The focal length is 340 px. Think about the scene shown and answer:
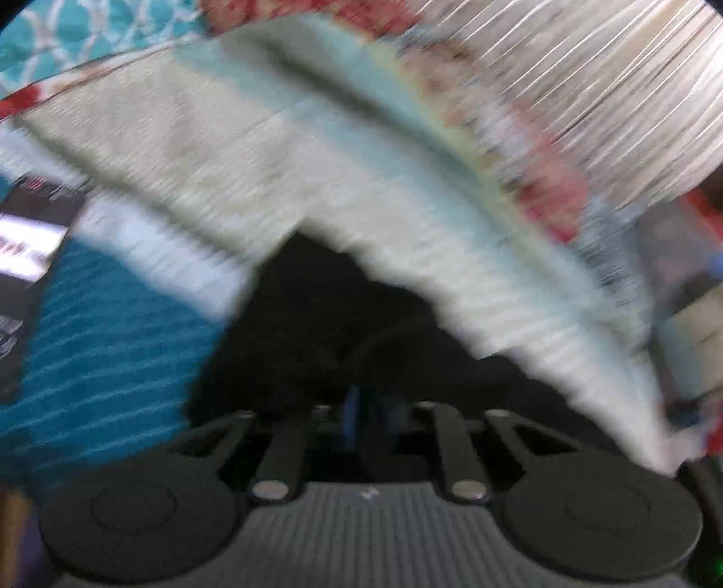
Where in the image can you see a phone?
[27, 253]

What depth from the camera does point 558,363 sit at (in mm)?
412

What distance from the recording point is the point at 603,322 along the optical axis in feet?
2.150

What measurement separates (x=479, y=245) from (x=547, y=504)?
1.422 ft

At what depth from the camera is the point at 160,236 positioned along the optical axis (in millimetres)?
175

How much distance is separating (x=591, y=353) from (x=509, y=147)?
0.429 meters

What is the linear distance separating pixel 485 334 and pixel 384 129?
0.371 metres

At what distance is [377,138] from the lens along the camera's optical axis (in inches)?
18.22

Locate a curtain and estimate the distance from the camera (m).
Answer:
(609, 76), 0.802 m

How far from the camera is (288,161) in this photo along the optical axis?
291 millimetres

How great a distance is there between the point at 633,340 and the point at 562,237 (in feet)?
1.313

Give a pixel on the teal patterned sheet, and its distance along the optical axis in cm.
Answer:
(99, 362), 12.1 cm

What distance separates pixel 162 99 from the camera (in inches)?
9.63

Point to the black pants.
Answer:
[326, 334]

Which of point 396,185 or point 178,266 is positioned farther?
point 396,185

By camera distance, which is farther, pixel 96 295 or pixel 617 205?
pixel 617 205

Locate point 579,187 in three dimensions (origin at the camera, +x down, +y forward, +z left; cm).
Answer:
(-30.6, 67.0, -51.2)

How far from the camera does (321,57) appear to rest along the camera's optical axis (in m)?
0.465

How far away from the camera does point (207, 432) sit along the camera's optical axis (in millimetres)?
77

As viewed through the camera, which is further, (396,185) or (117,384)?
(396,185)

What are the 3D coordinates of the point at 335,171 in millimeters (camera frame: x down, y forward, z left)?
(-147, 330, 36)
